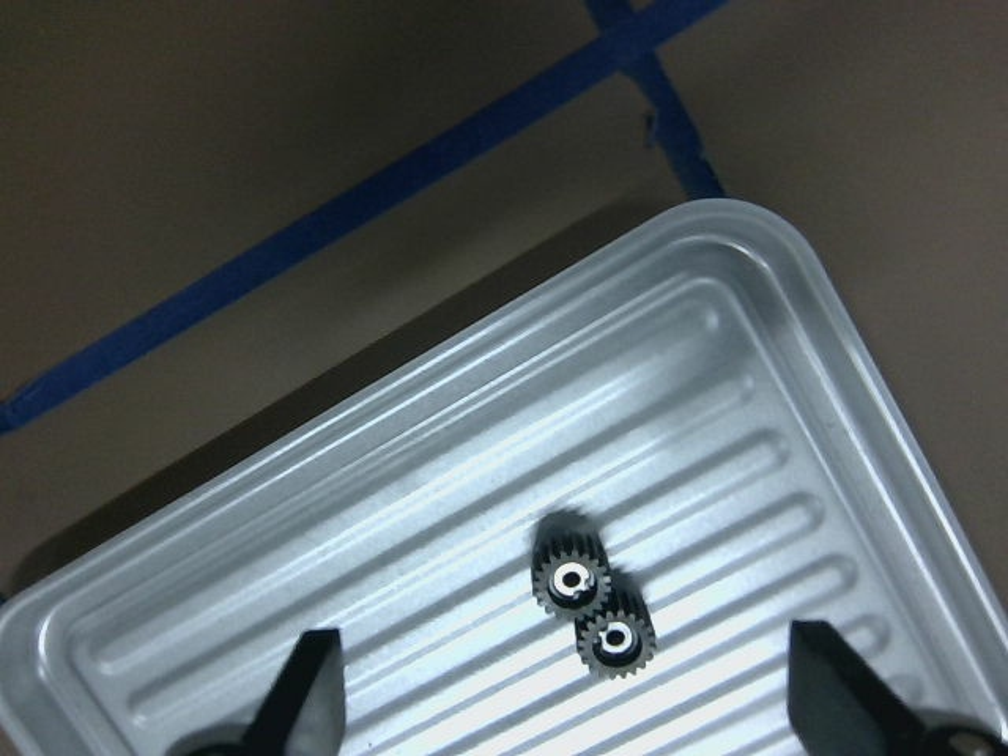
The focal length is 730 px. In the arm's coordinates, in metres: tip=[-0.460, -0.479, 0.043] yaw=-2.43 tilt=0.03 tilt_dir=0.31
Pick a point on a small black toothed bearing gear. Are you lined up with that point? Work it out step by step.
Small black toothed bearing gear: at (572, 581)
Going straight down, the gripper lands at: (555, 580)
Offset right in the image ≈ 0.005 m
Offset up in the image ≈ -0.002 m
Image right, in the arm's axes = (cos(yaw), sin(yaw)) = (cos(-2.43), sin(-2.43)) = (-0.757, -0.653)
Image up, in the arm's axes = (-sin(yaw), cos(yaw)) = (0.653, -0.757)
Move = offset right * image right + offset up * image up = 0.005 * (-0.757, -0.653) + (-0.002) * (0.653, -0.757) = (-0.005, -0.002) m
Goal = tip + move = (-0.460, -0.479) + (-0.005, -0.002) = (-0.465, -0.481) m
Distance to move = sqrt((-0.005)^2 + (-0.002)^2) = 0.005 m
Lined up (within 0.02 m)? 0.005 < 0.02, so yes
